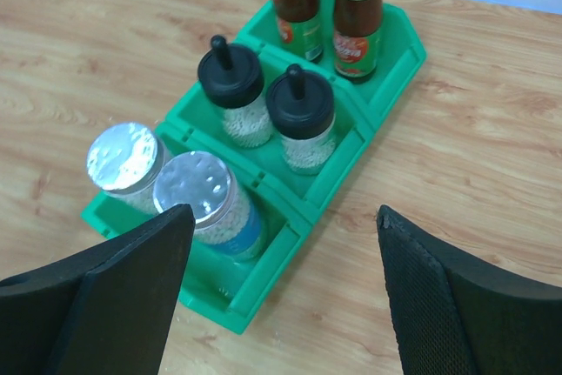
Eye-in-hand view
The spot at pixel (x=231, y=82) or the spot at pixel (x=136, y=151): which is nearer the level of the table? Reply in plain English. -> It's the spot at pixel (x=231, y=82).
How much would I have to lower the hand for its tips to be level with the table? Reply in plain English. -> I'd estimate 25.0 centimetres.
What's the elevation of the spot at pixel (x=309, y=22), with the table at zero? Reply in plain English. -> It's 8.0 centimetres up.
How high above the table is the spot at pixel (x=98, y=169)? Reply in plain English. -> Its height is 15.4 centimetres.
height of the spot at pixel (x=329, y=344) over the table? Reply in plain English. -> It's 0.0 centimetres up.
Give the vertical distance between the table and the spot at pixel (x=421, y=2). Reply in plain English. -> Its height is 0.0 centimetres.
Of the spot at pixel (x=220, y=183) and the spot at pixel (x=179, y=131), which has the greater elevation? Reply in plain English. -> The spot at pixel (x=220, y=183) is higher.
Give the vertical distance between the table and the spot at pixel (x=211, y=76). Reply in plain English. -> It's 11.2 centimetres up.
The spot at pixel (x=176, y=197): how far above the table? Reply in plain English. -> Its height is 15.4 centimetres.
